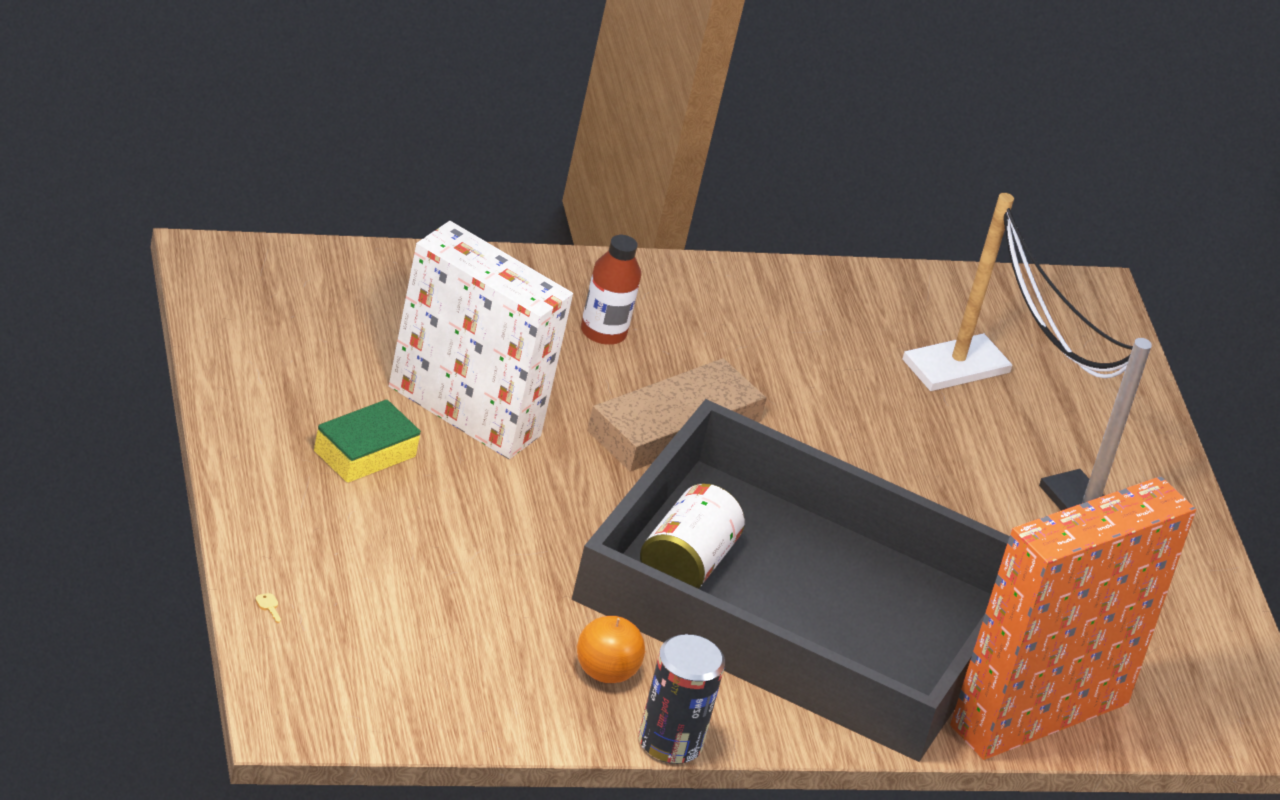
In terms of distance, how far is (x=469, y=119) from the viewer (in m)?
6.764

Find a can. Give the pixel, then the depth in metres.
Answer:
(695,534), 4.601 metres

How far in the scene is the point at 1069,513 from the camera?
4.425m

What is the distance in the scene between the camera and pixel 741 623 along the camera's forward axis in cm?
451.6

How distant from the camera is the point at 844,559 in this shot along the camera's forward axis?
472.9cm

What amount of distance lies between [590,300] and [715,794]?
1.012 m

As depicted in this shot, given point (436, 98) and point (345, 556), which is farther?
point (436, 98)

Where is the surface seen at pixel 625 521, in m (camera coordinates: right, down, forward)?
(-0.015, 0.126, 4.617)

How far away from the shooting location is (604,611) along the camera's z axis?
4589mm

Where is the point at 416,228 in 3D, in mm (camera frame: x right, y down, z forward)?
(-328, -252, 6526)

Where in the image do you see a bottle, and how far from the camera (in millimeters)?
(612, 293), 4899 millimeters

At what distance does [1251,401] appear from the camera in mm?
6581

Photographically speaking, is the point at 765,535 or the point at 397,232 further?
the point at 397,232

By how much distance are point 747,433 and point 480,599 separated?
37.7 centimetres

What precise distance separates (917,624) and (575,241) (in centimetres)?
198.0

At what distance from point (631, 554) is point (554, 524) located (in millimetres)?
89

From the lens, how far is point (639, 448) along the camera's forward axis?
187.51 inches

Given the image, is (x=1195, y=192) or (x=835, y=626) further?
(x=1195, y=192)

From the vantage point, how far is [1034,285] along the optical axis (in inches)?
191.66
